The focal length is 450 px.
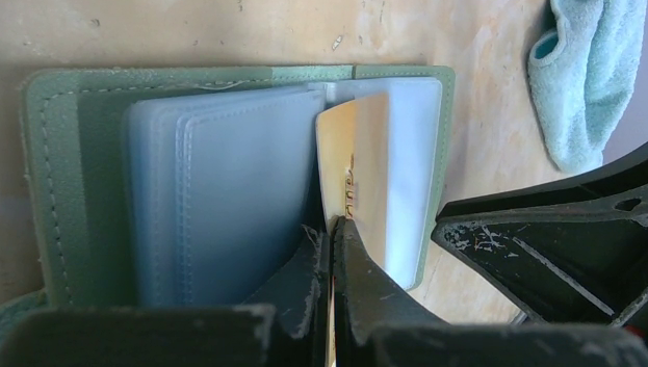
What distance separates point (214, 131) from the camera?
3.74 inches

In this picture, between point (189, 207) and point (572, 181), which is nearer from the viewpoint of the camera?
point (189, 207)

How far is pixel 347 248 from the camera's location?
119 mm

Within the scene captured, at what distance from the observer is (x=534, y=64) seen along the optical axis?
0.961 ft

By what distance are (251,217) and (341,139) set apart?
4.3cm

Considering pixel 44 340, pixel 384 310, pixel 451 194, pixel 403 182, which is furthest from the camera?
pixel 451 194

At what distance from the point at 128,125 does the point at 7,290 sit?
0.039 metres

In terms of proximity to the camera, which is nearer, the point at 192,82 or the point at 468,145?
the point at 192,82

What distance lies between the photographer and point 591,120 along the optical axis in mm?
407

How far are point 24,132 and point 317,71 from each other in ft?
0.270

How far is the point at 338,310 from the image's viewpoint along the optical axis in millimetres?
81

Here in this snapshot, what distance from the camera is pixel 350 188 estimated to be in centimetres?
15.0

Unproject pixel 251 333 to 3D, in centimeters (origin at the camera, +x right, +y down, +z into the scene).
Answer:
(-0.5, 1.1, 3.4)

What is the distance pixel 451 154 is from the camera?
0.234 m

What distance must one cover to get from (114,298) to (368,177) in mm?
94

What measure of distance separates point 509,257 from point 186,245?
15.2cm

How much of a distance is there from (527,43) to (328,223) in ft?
0.768

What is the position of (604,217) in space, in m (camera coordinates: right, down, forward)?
(0.108, 0.013, 0.170)

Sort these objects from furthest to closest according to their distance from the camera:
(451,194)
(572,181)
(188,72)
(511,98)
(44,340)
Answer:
1. (511,98)
2. (451,194)
3. (572,181)
4. (188,72)
5. (44,340)

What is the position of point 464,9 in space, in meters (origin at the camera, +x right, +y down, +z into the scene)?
(0.068, -0.084, 0.213)

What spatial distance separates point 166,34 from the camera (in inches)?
3.93

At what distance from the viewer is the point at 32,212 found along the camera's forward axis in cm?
8.5

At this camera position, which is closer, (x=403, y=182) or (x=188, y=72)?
(x=188, y=72)
